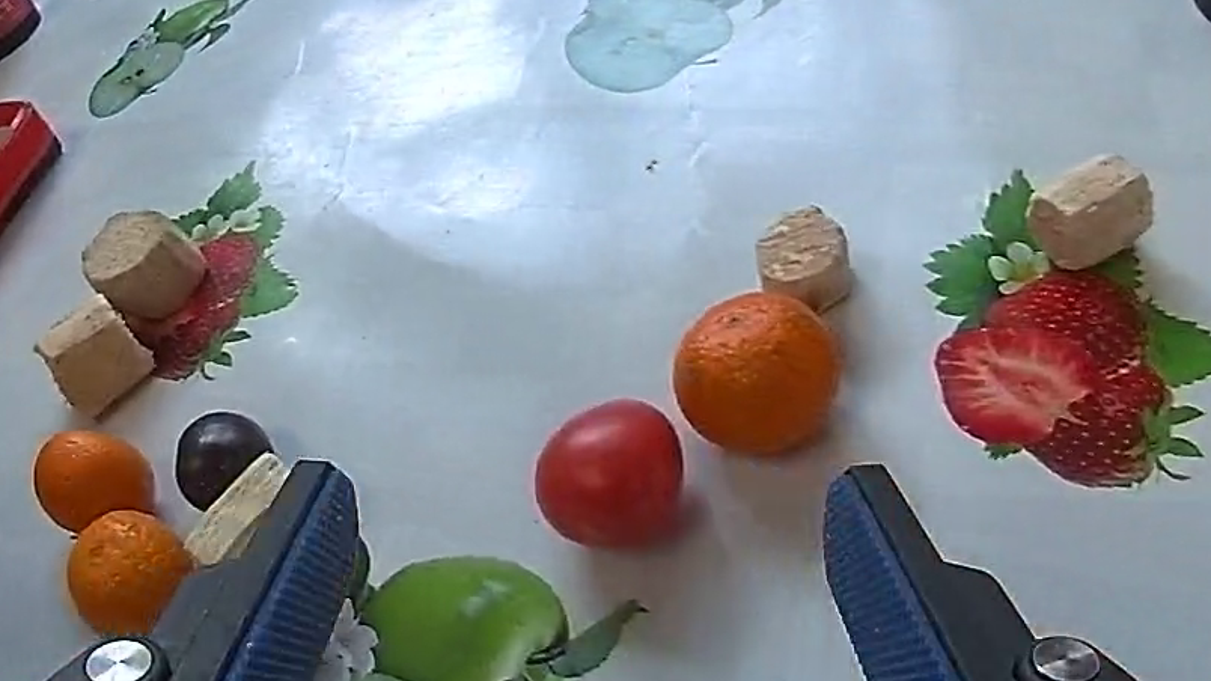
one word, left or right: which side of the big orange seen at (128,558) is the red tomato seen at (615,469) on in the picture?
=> right
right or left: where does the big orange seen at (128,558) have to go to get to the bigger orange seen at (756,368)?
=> right
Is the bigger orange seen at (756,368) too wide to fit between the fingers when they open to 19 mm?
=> Yes.
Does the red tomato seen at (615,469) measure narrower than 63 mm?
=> Yes.
